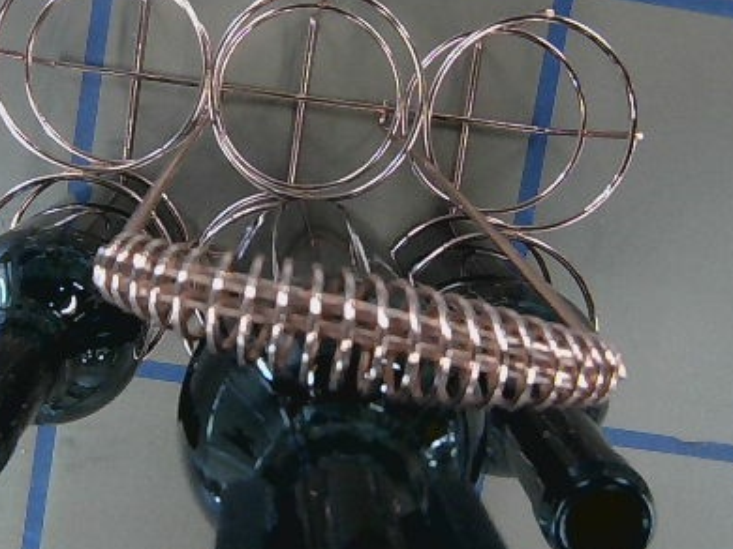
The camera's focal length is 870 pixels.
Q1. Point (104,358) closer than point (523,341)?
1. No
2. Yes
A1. 1.

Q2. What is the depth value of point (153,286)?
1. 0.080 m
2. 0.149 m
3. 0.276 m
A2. 2.

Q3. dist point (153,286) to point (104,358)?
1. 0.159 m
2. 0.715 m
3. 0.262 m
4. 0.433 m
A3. 1.

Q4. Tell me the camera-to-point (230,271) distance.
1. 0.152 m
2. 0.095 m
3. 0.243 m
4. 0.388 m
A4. 1.

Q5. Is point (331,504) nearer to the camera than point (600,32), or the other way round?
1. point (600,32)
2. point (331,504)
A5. 2.

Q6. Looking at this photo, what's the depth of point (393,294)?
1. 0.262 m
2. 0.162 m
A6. 2.

